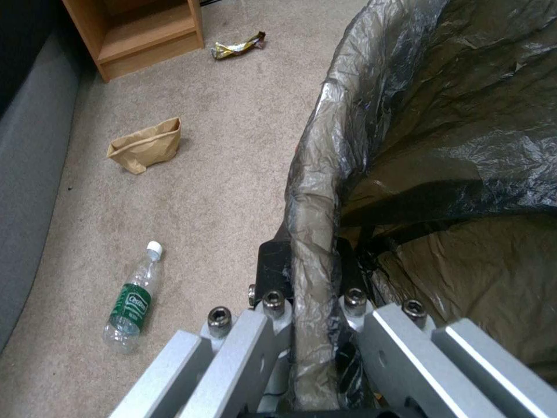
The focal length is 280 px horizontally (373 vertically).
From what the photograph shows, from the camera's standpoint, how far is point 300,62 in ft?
2.907

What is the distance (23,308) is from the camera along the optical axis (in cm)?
59.5

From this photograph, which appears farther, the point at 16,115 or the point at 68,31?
the point at 68,31

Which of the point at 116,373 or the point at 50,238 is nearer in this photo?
the point at 116,373

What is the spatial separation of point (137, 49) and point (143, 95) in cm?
14.3

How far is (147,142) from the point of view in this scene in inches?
28.28

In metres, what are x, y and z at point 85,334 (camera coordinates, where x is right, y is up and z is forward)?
(-0.375, -0.179, 0.549)

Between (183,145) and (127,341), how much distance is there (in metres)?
0.413

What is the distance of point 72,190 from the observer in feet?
2.451

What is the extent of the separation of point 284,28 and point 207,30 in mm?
301

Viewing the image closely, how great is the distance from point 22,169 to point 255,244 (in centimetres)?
56.1

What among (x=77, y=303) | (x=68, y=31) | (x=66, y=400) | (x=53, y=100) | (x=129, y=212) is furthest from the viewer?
(x=68, y=31)

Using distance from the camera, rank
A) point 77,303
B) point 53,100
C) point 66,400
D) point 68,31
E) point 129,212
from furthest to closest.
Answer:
point 68,31 → point 53,100 → point 129,212 → point 77,303 → point 66,400

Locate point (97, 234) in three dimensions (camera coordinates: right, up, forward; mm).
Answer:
(-425, -40, 665)

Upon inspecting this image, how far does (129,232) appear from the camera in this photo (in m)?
0.654

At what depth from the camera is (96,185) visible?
2.439 ft

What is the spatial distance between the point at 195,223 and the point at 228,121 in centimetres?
26.6

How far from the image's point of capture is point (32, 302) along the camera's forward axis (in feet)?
1.971

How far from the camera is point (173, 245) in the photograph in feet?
2.041

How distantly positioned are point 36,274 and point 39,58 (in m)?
0.469

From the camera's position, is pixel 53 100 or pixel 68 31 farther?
pixel 68 31

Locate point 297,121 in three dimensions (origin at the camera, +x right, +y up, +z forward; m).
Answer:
(0.051, 0.180, 0.756)

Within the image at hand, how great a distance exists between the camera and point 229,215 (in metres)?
0.641
